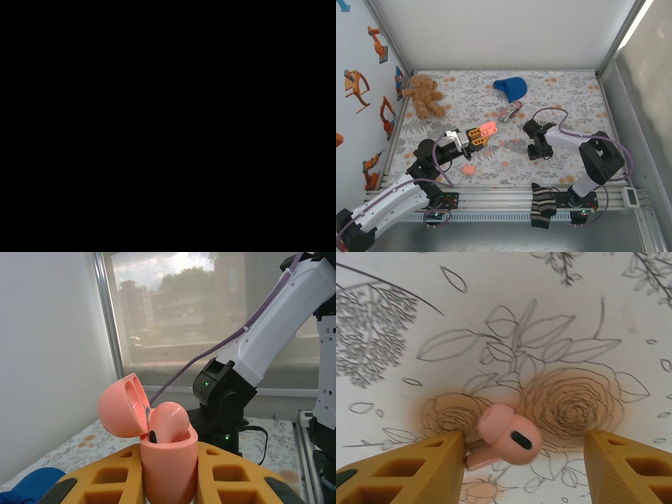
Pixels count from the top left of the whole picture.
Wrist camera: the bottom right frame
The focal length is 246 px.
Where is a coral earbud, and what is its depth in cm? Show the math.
Location: (509, 436)
Edge pixels: (499, 403), (505, 460)
Size in pixels = √((505 − 499)² + (460 − 403)²) = 57 px
True size ≈ 1.9 cm
Depth = focal length × true size / size in pixels = 246 × 1.9 / 57 = 8.2 cm
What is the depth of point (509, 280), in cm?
6.8
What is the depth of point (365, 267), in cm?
6.6
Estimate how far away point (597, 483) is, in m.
0.080
